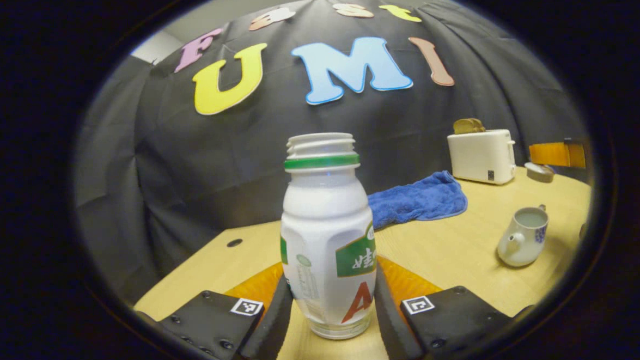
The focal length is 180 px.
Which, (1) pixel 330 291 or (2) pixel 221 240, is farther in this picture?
(2) pixel 221 240

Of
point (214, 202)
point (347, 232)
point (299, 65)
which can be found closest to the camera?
point (347, 232)

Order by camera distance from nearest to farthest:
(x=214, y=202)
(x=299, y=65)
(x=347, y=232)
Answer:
(x=347, y=232) → (x=299, y=65) → (x=214, y=202)

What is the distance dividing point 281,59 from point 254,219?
0.69 m

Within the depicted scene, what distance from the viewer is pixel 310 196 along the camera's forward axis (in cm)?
8.6

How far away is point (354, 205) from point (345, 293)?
62 mm

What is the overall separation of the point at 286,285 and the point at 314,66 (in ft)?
2.19

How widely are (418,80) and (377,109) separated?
25.0 cm

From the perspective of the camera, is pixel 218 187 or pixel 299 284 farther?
pixel 218 187

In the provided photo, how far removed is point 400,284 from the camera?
85 millimetres

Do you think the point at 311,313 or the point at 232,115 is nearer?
the point at 311,313

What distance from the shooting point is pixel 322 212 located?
0.270 ft

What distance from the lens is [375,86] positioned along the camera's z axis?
1.630 feet

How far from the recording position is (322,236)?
8.0 cm

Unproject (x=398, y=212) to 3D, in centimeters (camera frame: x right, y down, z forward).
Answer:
(18.1, 8.4, 36.5)

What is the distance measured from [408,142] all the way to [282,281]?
1.902 feet

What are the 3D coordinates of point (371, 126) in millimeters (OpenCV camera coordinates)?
(165, -198, 523)

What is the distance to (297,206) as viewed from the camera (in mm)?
88

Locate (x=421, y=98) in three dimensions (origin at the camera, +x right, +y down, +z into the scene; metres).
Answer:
(0.367, -0.347, 0.497)

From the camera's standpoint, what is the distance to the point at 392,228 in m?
0.34

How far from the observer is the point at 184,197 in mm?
591

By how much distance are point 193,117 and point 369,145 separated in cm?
70.3

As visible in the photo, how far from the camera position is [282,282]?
0.10 metres
